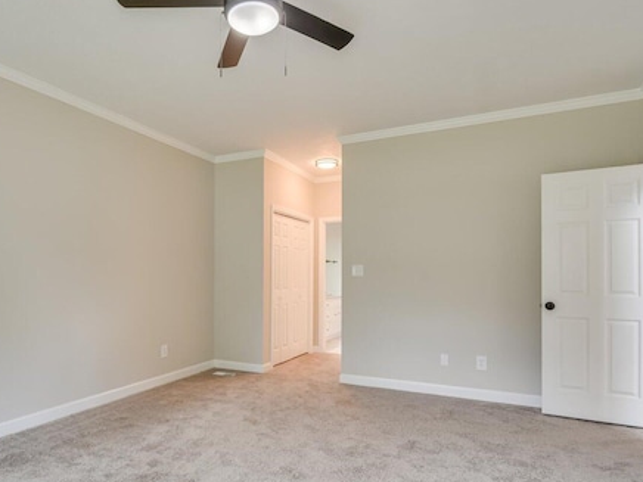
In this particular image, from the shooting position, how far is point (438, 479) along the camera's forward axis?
254cm

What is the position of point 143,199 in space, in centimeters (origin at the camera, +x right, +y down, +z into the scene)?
(-176, -41, 432)

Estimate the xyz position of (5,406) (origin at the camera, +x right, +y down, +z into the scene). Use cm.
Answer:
(-224, 117, 298)

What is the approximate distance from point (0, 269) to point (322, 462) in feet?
8.37

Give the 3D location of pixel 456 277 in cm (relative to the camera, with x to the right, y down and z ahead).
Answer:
(125, 35, 435)

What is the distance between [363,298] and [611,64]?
2.77 meters

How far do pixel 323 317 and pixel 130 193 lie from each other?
11.1 feet

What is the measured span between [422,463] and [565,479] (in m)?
0.76

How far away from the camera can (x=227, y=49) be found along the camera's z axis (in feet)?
7.81

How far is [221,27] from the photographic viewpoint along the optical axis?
267cm

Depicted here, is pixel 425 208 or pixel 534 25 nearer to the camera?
pixel 534 25

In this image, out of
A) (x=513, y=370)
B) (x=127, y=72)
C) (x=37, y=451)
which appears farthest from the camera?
(x=513, y=370)

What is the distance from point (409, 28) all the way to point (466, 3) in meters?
0.35

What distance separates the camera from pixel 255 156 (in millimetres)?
5249

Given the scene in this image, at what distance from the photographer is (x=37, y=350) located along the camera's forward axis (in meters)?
3.22

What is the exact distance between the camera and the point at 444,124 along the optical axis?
14.5ft

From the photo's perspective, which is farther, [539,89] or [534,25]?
[539,89]

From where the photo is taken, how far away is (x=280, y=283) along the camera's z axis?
18.3ft

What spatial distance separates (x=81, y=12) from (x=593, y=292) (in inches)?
161

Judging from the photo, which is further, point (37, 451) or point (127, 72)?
point (127, 72)

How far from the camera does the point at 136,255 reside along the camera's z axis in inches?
166

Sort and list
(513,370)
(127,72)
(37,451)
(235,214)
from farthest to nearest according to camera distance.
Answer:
(235,214)
(513,370)
(127,72)
(37,451)

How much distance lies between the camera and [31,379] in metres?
3.17
